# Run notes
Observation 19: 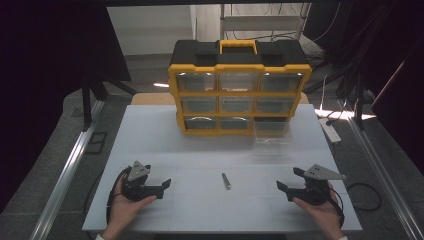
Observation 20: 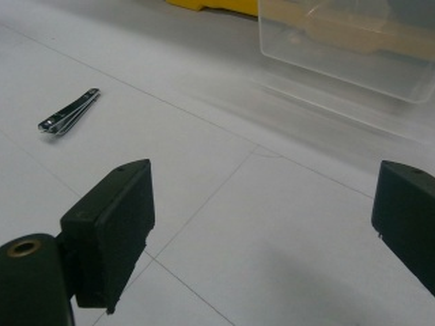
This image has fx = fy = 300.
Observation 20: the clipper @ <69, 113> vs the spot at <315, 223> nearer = The spot at <315, 223>
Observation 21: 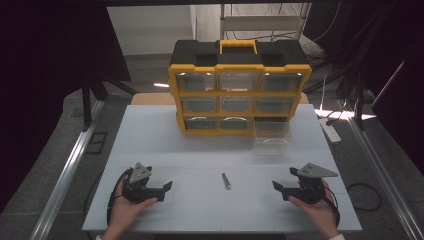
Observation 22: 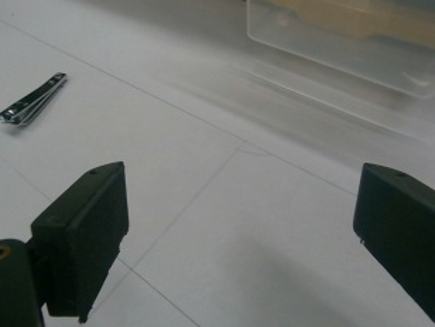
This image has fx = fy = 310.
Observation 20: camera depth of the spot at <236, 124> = 8 inches
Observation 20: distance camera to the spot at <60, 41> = 13 inches
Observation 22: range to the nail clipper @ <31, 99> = 8 inches
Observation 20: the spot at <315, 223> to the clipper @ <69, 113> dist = 7 inches
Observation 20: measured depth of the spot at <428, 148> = 7 inches
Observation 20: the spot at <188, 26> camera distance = 12 inches
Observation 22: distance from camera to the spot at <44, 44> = 10 inches
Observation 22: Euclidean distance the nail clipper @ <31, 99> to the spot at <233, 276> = 7 inches
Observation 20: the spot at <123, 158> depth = 8 inches
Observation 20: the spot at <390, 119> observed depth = 8 inches
